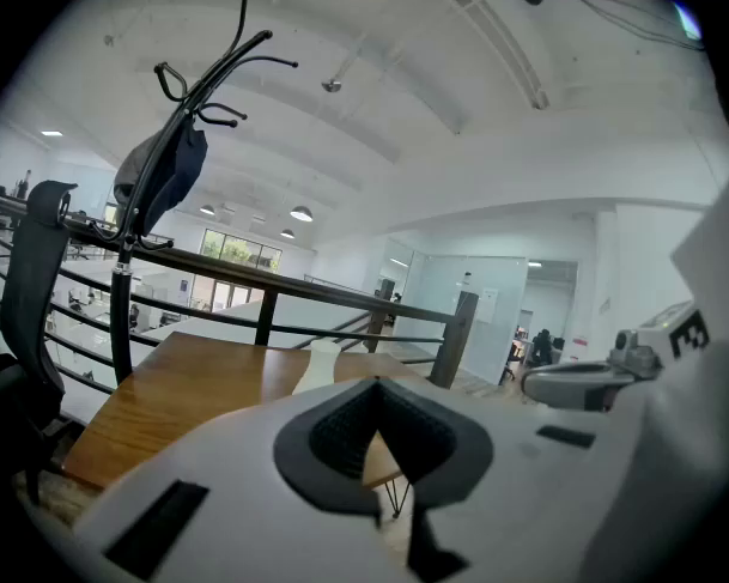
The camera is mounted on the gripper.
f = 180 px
Identify whichever of the point at column 395, row 248 and the point at column 515, row 286 lies farther from the camera.
1. the point at column 395, row 248 2. the point at column 515, row 286

1.

Along the viewing direction, how far away is the point at column 477, row 376?
1. 17.3 ft 2. 5.4 ft 3. 9.7 ft 4. 30.9 ft

3.

Which has the larger distance to the camera, the point at column 316, row 411 or the point at column 442, row 164?
1. the point at column 316, row 411 2. the point at column 442, row 164

2.

From where the camera stands, is the point at column 480, row 151 or the point at column 412, row 194 closer?
1. the point at column 480, row 151 2. the point at column 412, row 194

1.

What is the Euclidean distance between the point at column 412, row 194 and the point at column 477, row 376?
1. 7.7 ft 2. 11.5 ft 3. 5.1 ft 4. 3.4 ft

2.

Between the point at column 442, row 164 and the point at column 480, row 151, how far is it?
1. 2.0 ft 2. 1.2 ft 3. 0.8 ft

1.

